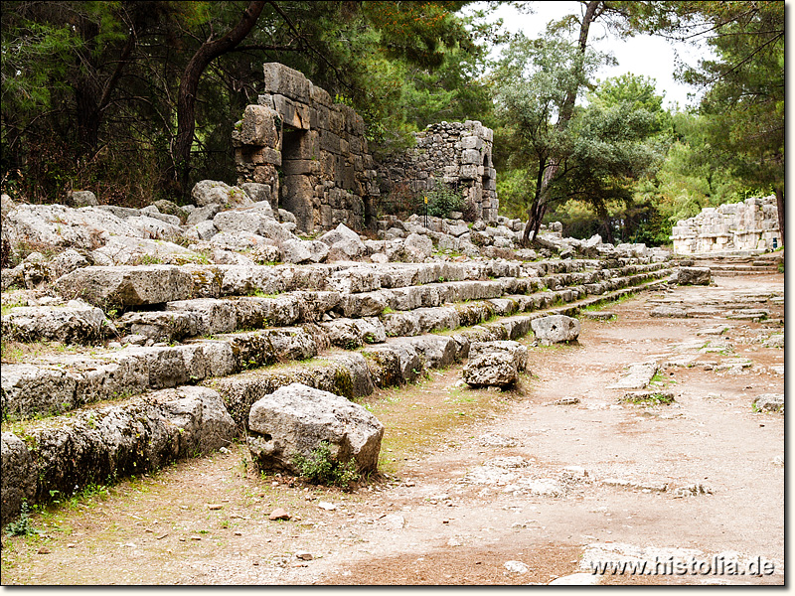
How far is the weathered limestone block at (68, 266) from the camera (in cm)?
589.5
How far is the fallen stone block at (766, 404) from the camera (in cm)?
680.1
